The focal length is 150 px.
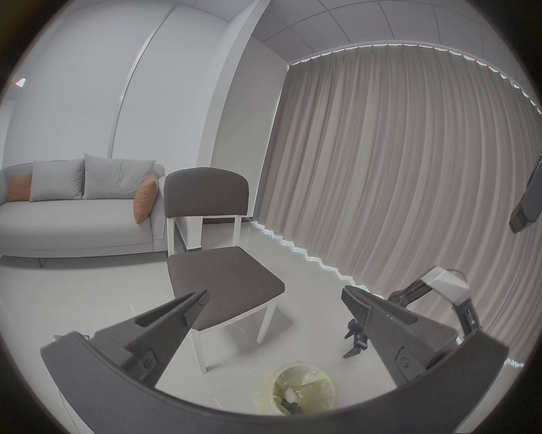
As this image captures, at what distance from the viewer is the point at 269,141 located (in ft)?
7.265

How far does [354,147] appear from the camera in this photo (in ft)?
4.416

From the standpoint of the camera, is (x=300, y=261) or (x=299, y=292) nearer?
(x=299, y=292)

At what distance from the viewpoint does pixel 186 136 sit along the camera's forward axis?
46.49 inches

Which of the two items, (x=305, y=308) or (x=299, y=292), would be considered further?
(x=299, y=292)

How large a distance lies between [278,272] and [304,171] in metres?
1.230

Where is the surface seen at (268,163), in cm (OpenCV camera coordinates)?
(-5.1, -86.6, 225.1)

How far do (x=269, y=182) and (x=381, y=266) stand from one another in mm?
1837

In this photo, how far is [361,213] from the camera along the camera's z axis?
4.399ft

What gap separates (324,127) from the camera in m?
1.565

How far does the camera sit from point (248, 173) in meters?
2.188

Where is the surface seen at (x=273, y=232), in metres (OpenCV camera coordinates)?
(0.036, 0.224, 2.166)

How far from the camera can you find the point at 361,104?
121.1 centimetres

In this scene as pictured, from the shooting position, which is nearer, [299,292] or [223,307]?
[223,307]

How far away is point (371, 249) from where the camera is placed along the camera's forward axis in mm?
1230

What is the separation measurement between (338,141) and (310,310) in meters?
1.725

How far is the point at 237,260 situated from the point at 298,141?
5.770ft

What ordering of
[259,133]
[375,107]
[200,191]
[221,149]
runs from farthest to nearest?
[259,133] → [221,149] → [375,107] → [200,191]

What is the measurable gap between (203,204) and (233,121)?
5.542 feet

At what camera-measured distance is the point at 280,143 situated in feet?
6.765

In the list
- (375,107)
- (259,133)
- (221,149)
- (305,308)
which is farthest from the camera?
(259,133)

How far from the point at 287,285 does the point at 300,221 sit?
89.5 cm

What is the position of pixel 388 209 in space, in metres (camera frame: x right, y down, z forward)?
(1.075, -0.080, 1.129)
